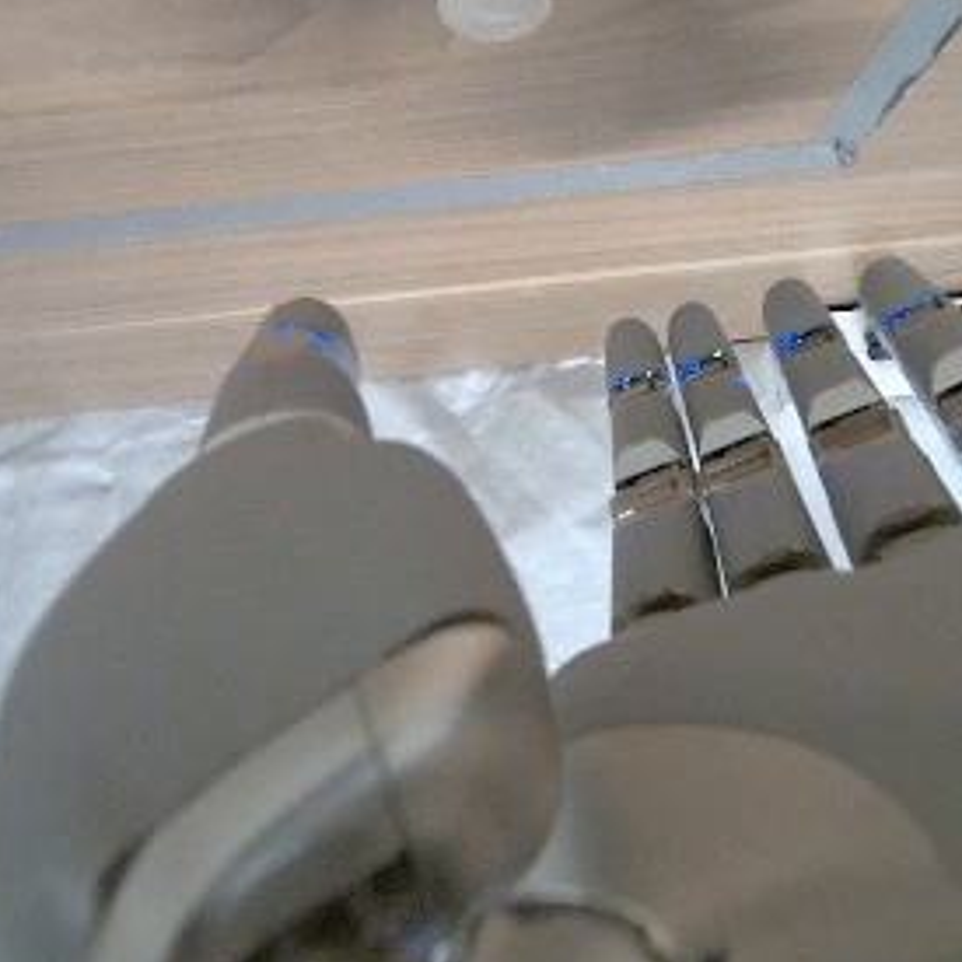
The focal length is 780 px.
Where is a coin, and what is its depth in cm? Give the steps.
Pixel: (491, 1)
Endpoints: (435, 1), (554, 1)
Size in the image = 554 - 435 = 119 px
Real size ≈ 2.4 cm
Distance from the camera = focal length * real size / size in the image = 780 * 2.4 / 119 = 15.7 cm
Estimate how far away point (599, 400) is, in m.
0.508
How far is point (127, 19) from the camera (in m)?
0.153
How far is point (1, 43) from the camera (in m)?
0.155
